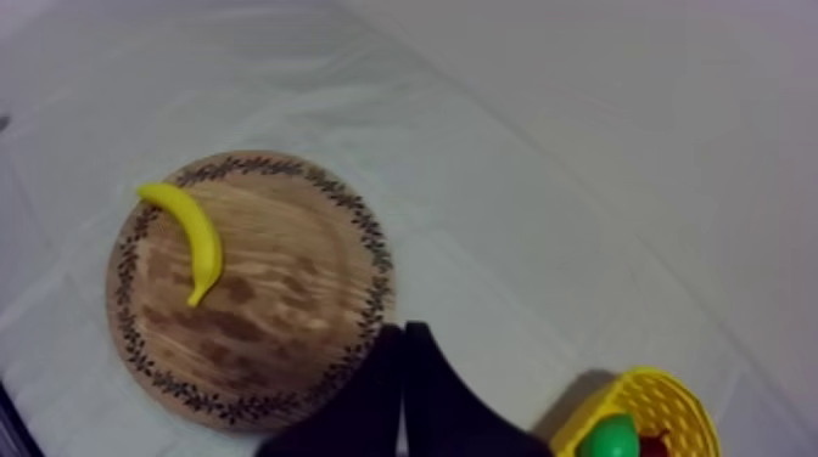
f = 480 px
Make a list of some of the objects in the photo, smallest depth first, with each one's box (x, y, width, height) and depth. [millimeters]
1. yellow basket: [549, 367, 170, 90], 427 mm
2. yellow banana: [138, 182, 85, 124], 430 mm
3. round wooden board: [106, 152, 287, 278], 460 mm

